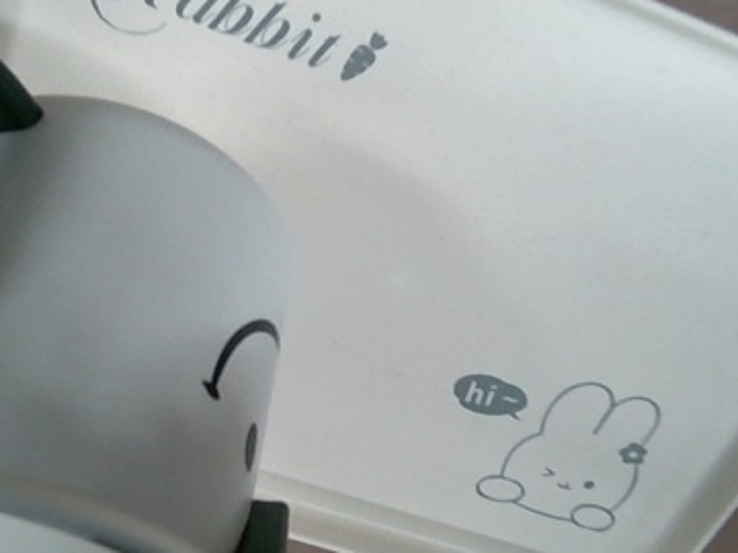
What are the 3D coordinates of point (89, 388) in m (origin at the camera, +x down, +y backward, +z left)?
(0.018, -0.123, 0.045)

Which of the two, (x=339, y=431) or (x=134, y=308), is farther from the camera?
(x=339, y=431)

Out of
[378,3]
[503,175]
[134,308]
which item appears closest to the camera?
[134,308]

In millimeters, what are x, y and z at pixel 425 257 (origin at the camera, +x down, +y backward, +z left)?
(-6, -267, -18)

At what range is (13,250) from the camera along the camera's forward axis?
130 millimetres

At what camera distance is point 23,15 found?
222 millimetres

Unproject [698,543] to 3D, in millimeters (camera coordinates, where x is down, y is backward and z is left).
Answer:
(105, -325, -128)

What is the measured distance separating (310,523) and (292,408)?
0.05m

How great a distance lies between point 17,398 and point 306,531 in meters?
0.21

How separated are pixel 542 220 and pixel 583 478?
4.34 inches

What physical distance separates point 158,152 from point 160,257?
0.077 ft

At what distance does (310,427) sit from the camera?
0.29 m

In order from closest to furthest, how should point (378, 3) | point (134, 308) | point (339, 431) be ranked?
1. point (134, 308)
2. point (378, 3)
3. point (339, 431)

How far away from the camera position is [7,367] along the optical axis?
119 millimetres

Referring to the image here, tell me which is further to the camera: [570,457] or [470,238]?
[570,457]

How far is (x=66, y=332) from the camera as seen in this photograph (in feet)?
0.41

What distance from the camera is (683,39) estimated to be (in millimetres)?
244

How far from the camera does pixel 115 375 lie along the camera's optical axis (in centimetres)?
12.7

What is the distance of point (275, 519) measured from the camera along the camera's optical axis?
152 mm

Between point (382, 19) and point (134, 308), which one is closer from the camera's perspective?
point (134, 308)

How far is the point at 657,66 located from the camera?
24.7cm

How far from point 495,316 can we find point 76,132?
0.17m

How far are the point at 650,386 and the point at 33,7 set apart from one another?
242 mm
